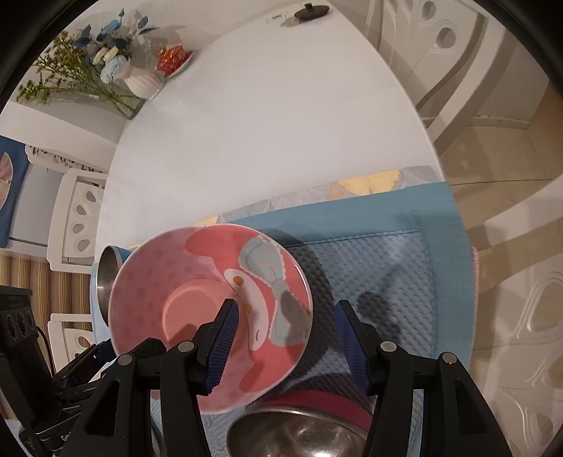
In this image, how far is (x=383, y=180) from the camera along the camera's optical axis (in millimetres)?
151

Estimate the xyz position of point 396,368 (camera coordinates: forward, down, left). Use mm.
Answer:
(60, 43, -41)

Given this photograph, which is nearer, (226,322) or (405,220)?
(226,322)

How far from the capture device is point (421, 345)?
121mm

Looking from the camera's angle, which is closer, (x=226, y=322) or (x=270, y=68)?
(x=226, y=322)

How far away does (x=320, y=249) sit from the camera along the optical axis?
16.6 cm

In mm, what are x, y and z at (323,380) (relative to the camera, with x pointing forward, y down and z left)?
(140, 101, -32)

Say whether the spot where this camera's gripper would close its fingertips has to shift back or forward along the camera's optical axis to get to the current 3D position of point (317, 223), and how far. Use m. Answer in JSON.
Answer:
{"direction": "forward", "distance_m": 0.041}

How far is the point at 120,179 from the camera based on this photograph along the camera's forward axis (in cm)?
41.1

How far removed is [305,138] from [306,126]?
0.017 m

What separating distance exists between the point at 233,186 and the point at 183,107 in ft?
0.921

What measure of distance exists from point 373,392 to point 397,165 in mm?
161

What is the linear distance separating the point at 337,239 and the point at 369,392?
11.7 cm

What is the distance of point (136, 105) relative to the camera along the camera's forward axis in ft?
1.585

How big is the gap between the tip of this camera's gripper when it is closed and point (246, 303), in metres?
0.044

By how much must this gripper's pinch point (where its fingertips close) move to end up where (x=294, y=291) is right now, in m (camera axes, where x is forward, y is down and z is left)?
(0.005, -0.009, -0.007)

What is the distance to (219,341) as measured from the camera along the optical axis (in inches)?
3.28

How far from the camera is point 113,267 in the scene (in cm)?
23.4

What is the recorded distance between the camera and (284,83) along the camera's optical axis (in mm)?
225

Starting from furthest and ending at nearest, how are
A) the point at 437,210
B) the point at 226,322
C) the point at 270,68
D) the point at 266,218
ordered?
the point at 270,68 > the point at 266,218 > the point at 437,210 > the point at 226,322

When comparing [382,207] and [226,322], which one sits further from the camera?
[382,207]

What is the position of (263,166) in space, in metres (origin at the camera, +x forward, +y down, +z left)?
(0.207, -0.083, 0.019)

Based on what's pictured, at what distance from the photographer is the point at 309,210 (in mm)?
174

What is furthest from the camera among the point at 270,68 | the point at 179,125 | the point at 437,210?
the point at 179,125

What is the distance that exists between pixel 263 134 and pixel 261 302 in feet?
0.588

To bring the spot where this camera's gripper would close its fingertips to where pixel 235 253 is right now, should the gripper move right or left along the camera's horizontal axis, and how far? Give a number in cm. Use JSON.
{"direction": "left", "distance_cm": 3.6}

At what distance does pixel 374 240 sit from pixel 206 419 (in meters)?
0.261
